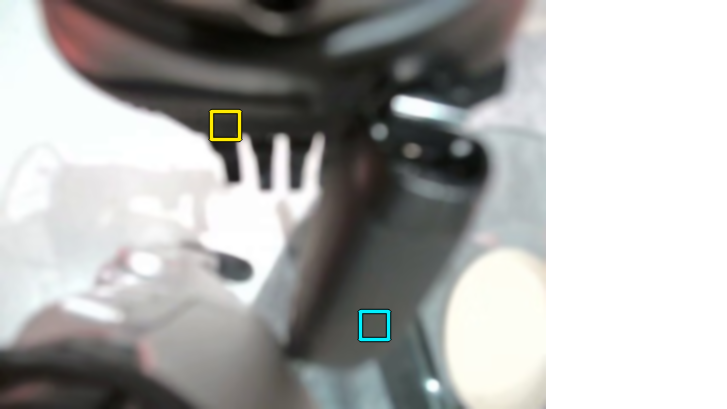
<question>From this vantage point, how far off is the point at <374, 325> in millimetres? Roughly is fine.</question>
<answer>About 66 mm</answer>
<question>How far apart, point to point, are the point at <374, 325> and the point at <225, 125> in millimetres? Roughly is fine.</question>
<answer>About 63 mm</answer>
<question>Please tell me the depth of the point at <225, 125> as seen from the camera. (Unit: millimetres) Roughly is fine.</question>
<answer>About 65 mm</answer>
